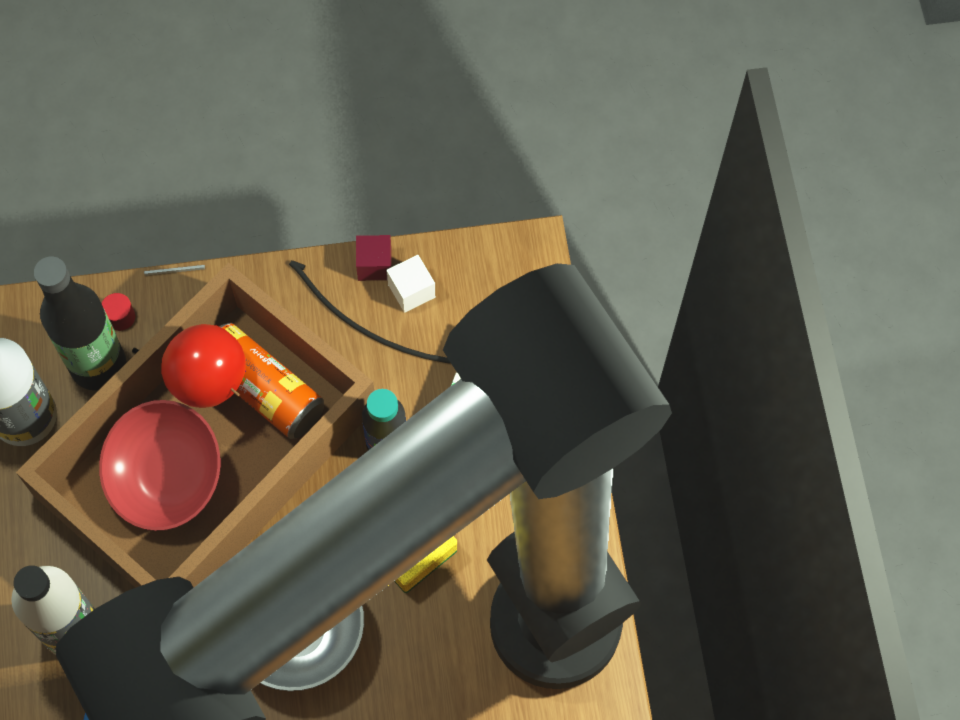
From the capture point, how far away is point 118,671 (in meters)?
1.124

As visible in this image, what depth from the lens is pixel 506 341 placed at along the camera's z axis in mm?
1055

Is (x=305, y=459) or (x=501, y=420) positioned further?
(x=305, y=459)

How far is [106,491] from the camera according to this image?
5.851 feet

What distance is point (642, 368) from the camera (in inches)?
42.11

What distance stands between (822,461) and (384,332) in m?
0.502

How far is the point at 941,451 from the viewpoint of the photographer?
254.0 centimetres

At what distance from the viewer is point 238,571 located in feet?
3.672

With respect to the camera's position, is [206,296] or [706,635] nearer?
[206,296]

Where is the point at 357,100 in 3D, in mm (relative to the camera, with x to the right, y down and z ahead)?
(-189, -401, 2747)

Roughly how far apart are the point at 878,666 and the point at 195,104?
1590 millimetres

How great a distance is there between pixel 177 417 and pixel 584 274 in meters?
0.979

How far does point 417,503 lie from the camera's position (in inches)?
42.50

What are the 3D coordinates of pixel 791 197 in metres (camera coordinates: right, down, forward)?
(0.292, -0.153, 1.669)

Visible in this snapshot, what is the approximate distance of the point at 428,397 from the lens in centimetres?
185.3

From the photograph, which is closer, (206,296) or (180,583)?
(180,583)

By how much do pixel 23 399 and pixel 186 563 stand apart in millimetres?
229

